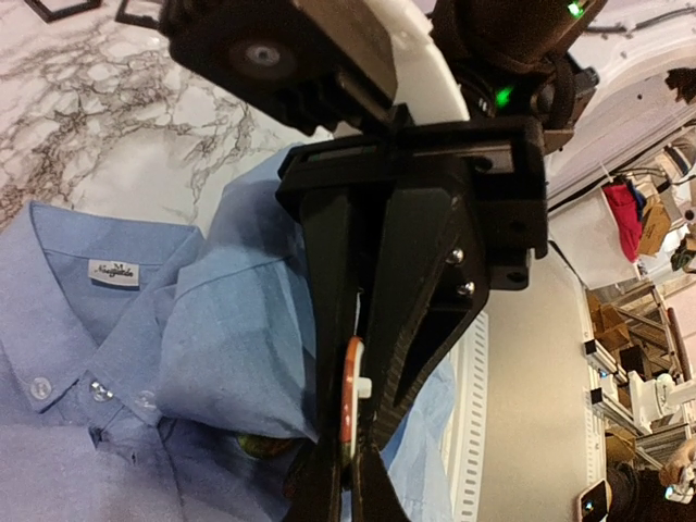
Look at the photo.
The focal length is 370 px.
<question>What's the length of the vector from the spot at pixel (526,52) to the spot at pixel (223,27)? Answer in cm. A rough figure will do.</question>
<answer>Close to 13 centimeters.</answer>
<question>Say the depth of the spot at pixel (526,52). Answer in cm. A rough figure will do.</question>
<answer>Estimated at 13 centimeters.</answer>
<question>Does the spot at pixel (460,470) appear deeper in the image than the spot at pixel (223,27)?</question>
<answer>Yes.</answer>
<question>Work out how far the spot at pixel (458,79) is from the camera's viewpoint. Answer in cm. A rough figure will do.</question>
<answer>Depth: 14 centimeters.</answer>
